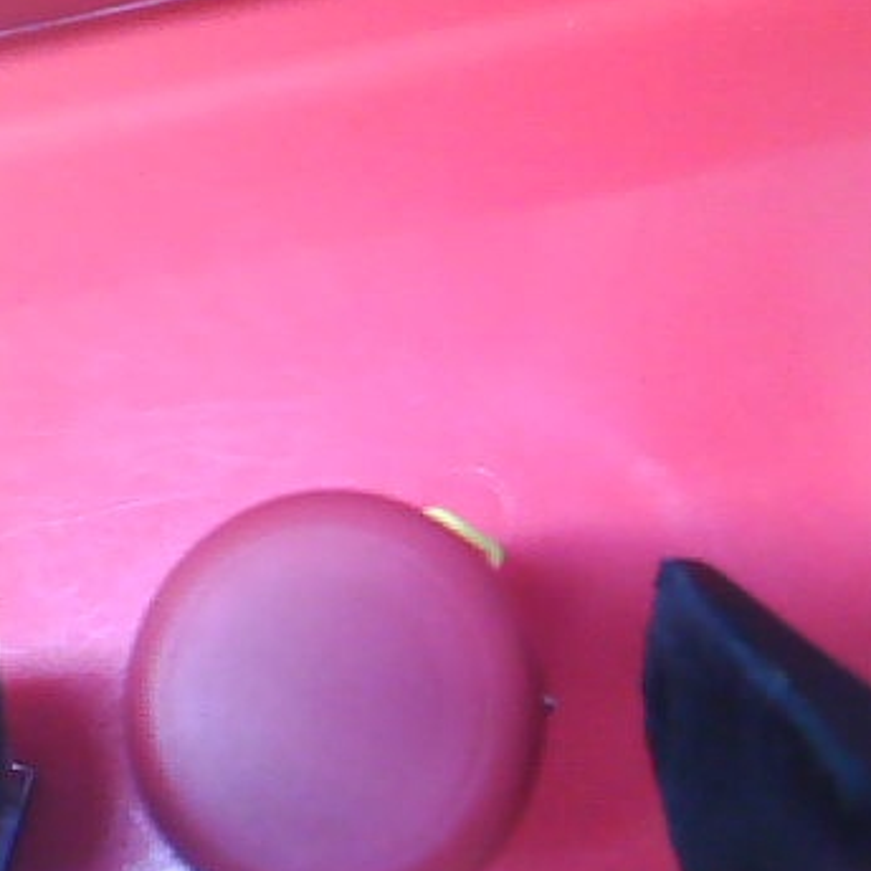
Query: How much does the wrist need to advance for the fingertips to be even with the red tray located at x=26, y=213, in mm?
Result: 117
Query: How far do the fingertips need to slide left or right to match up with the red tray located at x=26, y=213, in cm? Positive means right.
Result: -5.5
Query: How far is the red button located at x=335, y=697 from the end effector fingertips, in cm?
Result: 0.6
